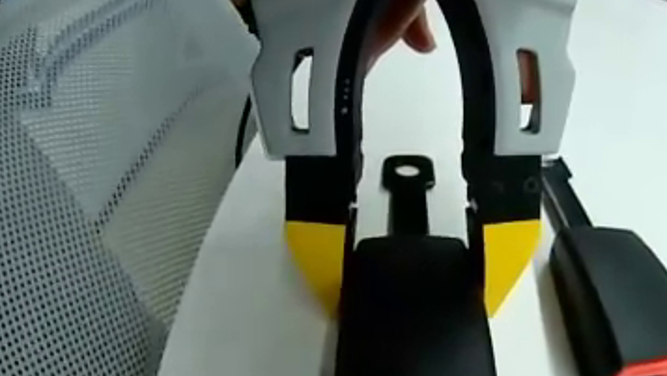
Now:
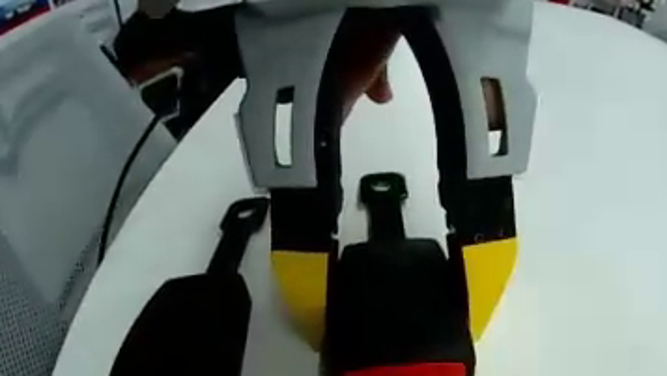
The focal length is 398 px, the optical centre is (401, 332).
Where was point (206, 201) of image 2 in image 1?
hidden
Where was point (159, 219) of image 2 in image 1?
hidden
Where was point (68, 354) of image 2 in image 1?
[191, 314]
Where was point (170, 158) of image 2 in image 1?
hidden
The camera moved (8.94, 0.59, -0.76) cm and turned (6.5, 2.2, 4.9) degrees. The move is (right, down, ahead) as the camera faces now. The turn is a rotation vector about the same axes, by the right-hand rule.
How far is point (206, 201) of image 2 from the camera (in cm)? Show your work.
In image 1: hidden, so can't triangulate
Estimated depth ≈ 24.2 cm
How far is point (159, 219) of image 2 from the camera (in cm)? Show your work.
In image 1: hidden, so can't triangulate
Estimated depth ≈ 23.4 cm
